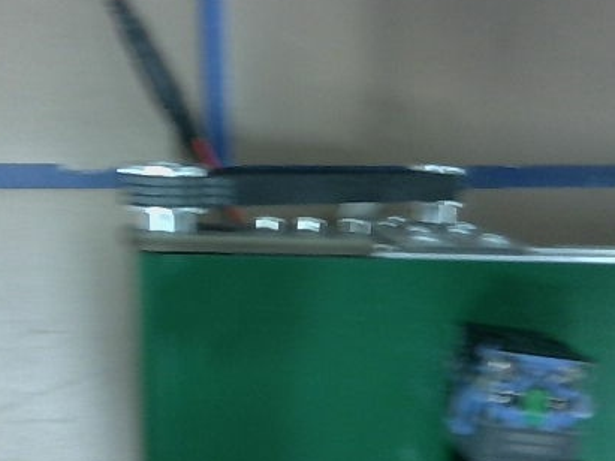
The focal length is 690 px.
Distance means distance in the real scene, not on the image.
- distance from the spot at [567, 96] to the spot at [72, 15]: 207 millimeters.
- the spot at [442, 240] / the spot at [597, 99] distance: 118 millimeters.
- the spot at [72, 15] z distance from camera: 264 millimeters.
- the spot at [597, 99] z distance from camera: 305 millimeters.
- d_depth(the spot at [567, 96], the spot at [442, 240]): 62 millimeters.
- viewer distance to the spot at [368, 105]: 289 millimeters.
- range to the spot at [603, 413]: 253 millimeters.
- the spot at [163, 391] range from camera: 223 millimeters.
